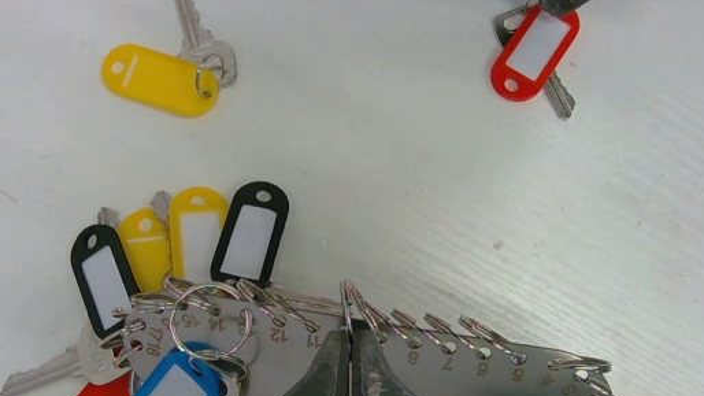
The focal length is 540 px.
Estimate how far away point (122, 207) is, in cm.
20.7
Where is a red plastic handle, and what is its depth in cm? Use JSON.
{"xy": [512, 87], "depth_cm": 21.9}
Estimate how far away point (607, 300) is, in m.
0.208
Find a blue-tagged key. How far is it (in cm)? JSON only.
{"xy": [178, 395], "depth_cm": 16.7}
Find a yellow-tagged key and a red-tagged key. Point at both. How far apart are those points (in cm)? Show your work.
Yellow-tagged key: at (151, 77), depth ≈ 21.0 cm
Red-tagged key: at (544, 39), depth ≈ 22.2 cm
Gap across the image ≈ 16.1 cm
Depth gap = 22.2 − 21.0 = 1.2 cm
Distance = √(gap across the image² + depth gap²) = √(16.1² + 1.2²) = 16.1 cm
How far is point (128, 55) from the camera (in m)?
0.212
